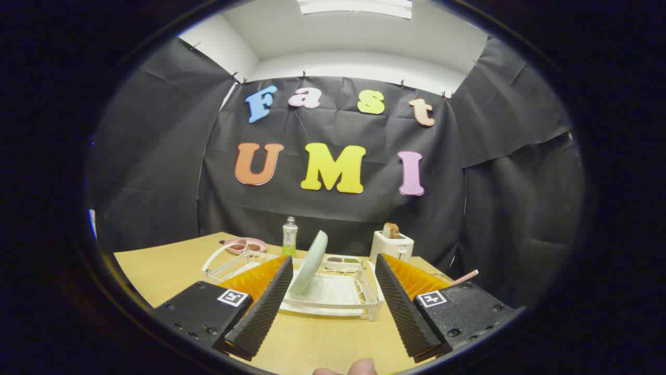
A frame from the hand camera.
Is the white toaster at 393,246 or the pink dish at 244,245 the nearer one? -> the white toaster
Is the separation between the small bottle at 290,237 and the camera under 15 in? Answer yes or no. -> no
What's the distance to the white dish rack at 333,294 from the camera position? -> 15.3 in
